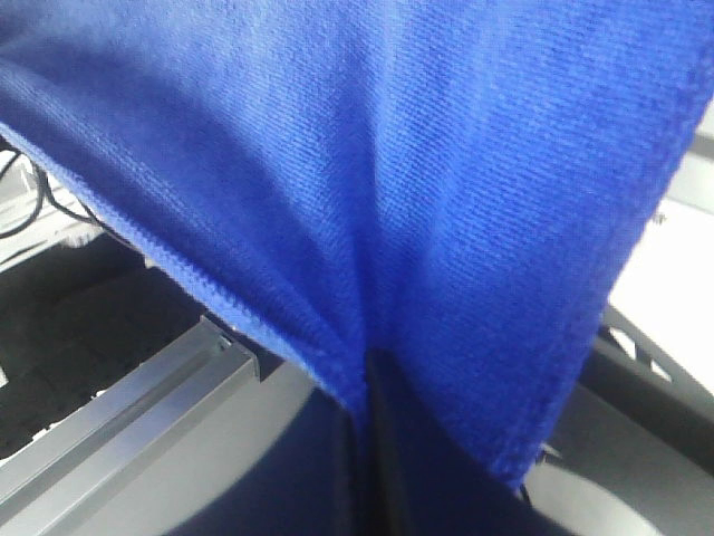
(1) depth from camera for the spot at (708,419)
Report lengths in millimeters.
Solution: About 255 millimeters
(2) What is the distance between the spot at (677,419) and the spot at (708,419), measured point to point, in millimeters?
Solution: About 13 millimeters
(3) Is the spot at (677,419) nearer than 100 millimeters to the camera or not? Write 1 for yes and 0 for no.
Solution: 0
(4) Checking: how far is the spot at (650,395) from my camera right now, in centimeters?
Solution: About 27 centimeters
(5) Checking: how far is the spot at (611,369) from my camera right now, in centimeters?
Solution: About 28 centimeters
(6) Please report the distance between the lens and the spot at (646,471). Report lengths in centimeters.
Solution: About 27 centimeters
